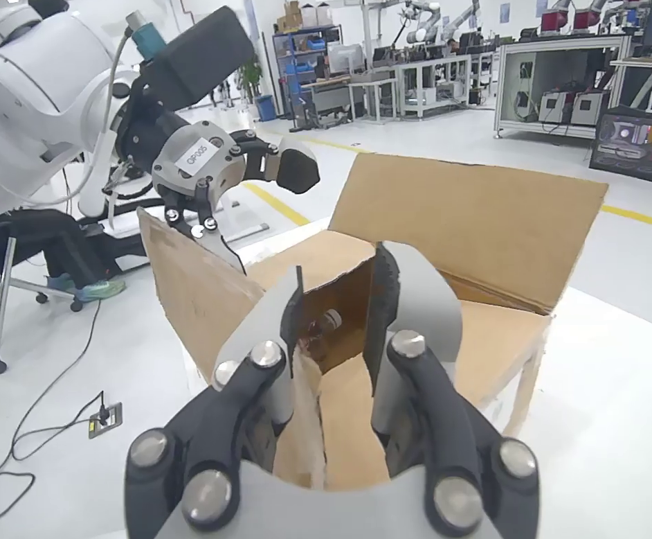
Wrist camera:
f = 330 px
### Range to pixel x=446, y=435 in meters?
approximately 0.07 meters

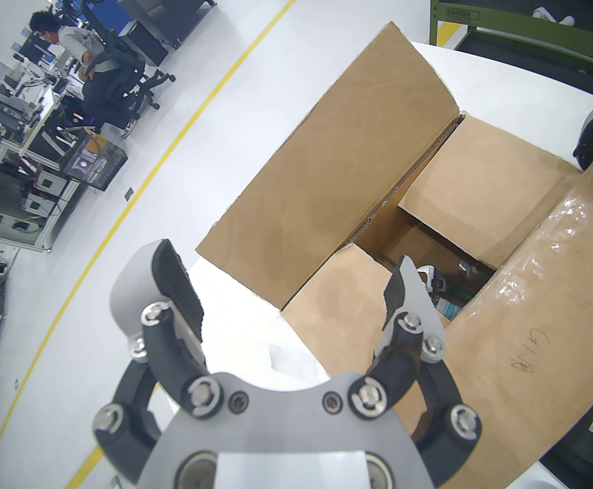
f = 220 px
### Range to pixel x=287, y=177 in meters?
approximately 0.23 meters

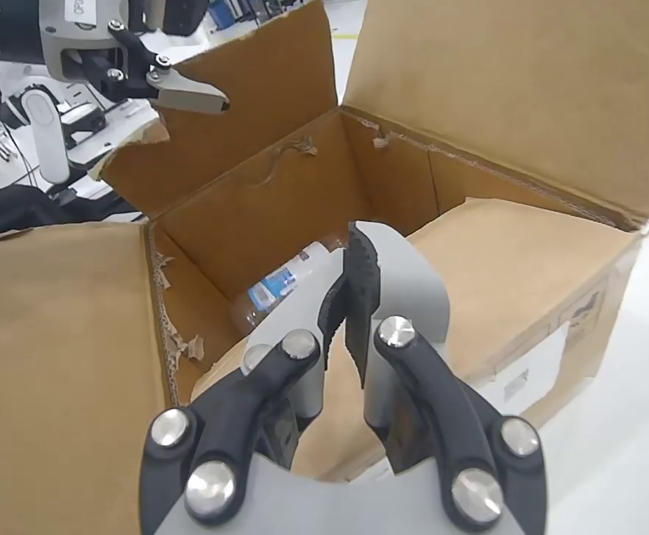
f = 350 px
### Range to pixel x=489, y=162 in meters?
approximately 0.21 meters

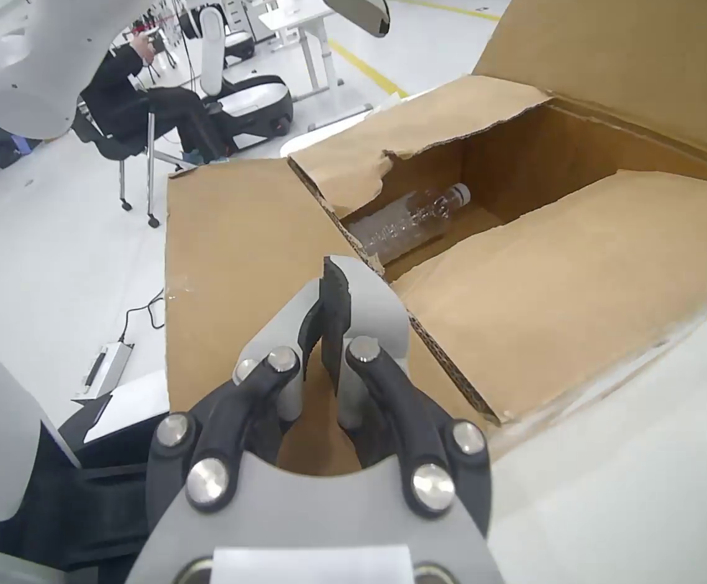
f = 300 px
### Range to pixel x=125, y=328 in meters?
approximately 1.24 meters

